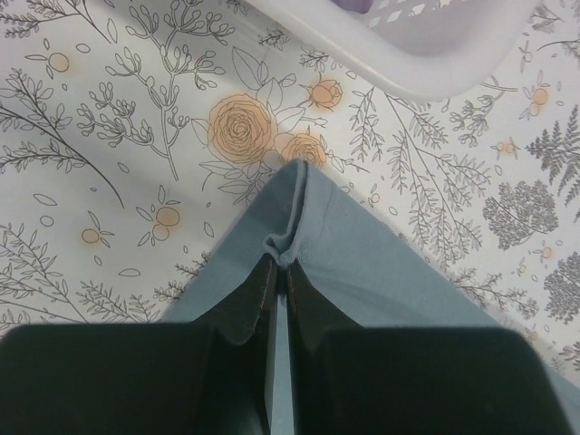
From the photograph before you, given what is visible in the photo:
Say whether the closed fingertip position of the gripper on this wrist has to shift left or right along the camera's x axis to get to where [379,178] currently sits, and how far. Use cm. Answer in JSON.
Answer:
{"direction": "right", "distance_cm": 6.4}

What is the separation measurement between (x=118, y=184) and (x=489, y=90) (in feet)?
0.814

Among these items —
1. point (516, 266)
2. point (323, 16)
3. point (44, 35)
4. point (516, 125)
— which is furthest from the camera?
point (516, 266)

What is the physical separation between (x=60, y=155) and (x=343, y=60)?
0.154m

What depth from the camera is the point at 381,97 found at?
0.223 meters

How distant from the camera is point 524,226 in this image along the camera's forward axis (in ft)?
0.890

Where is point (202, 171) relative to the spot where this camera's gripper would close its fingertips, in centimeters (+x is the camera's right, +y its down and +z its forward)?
(-4.5, -4.6, 5.4)

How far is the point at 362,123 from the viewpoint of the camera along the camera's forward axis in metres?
0.223

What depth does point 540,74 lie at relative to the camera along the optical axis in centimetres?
25.1

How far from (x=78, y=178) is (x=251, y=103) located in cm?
10.2

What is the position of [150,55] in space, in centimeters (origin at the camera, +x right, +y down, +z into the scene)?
(-7.0, -8.7, 18.6)

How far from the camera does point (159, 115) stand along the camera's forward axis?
0.192 metres

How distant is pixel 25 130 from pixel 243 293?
157mm

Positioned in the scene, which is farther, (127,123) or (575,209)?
(575,209)

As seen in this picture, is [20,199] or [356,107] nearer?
[20,199]

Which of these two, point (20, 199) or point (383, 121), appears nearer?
point (20, 199)

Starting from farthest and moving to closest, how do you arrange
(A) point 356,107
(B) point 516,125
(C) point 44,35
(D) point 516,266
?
1. (D) point 516,266
2. (B) point 516,125
3. (A) point 356,107
4. (C) point 44,35

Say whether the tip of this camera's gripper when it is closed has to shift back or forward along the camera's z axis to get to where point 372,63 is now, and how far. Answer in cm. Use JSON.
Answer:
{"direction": "back", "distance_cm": 3.9}

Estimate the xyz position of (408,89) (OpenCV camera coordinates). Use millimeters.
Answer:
(40, -42, 114)

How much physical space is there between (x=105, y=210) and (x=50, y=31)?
0.301ft

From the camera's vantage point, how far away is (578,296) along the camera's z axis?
300 millimetres

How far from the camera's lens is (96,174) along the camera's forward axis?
0.621ft

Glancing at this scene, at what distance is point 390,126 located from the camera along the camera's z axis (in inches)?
8.98

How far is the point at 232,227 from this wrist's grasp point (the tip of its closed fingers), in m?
0.071

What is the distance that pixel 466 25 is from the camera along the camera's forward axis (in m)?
0.122

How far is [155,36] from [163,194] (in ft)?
0.273

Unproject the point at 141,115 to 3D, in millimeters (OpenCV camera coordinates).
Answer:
(-76, -57, 190)
